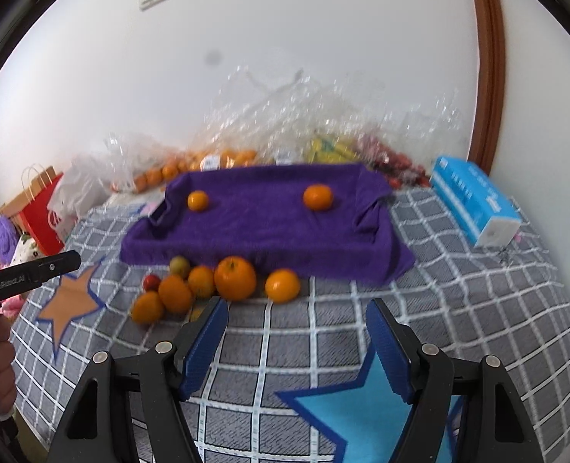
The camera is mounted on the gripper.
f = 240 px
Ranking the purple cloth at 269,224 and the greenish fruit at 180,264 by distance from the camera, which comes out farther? the purple cloth
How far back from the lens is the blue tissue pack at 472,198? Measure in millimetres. 238 millimetres
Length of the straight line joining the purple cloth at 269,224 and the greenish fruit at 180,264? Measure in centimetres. 13.0 centimetres
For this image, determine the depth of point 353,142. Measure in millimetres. 396 millimetres
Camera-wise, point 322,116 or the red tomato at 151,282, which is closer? the red tomato at 151,282
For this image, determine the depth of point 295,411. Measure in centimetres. 13.6 centimetres
